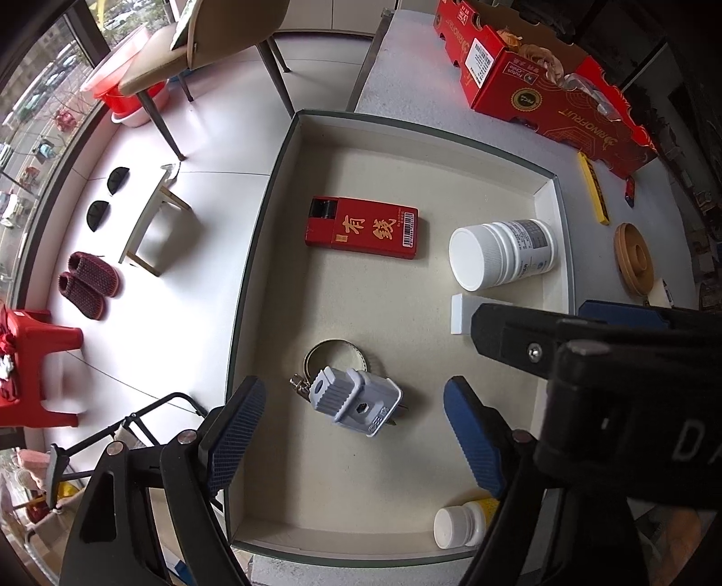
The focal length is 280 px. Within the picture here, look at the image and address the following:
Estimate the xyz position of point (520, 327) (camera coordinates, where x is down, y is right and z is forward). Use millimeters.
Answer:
(6, 48, 70)

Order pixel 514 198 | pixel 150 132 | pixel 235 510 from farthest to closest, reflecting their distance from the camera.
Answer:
pixel 150 132 > pixel 514 198 > pixel 235 510

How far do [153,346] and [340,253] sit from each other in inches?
30.31

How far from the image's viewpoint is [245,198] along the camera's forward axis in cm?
73.9

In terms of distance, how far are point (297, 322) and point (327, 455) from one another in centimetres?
8.4

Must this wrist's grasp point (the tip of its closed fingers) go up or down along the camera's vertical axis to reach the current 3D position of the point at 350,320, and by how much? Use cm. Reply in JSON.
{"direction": "up", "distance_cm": 2.7}

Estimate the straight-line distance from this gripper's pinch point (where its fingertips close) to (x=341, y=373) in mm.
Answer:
9

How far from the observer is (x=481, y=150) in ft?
0.536

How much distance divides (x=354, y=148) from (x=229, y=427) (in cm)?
19.5

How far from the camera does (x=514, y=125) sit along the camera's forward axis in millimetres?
215

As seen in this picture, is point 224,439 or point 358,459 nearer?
point 224,439

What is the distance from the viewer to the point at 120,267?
0.677m

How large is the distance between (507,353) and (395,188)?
0.145 meters

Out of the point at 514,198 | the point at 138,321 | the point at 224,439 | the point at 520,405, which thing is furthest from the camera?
the point at 138,321

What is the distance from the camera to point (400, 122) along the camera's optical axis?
6.20 inches

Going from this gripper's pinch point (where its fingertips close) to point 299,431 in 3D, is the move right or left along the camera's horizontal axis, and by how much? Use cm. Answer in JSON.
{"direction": "left", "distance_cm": 3.3}

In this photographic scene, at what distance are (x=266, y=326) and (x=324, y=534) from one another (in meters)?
0.147

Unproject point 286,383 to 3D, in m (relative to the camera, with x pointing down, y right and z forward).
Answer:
(0.045, -0.040, 0.157)

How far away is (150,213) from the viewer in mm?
580

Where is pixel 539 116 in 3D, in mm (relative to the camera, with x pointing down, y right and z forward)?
(-202, 195, 190)

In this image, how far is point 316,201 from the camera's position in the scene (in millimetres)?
164

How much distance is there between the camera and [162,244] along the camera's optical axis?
701mm

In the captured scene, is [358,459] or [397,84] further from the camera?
[397,84]

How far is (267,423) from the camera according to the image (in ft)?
0.499

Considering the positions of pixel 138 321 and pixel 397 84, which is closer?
pixel 397 84

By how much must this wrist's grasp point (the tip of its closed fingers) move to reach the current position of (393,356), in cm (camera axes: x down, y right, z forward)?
(-0.5, 2.3, 3.3)

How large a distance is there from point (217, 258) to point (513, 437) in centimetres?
79.2
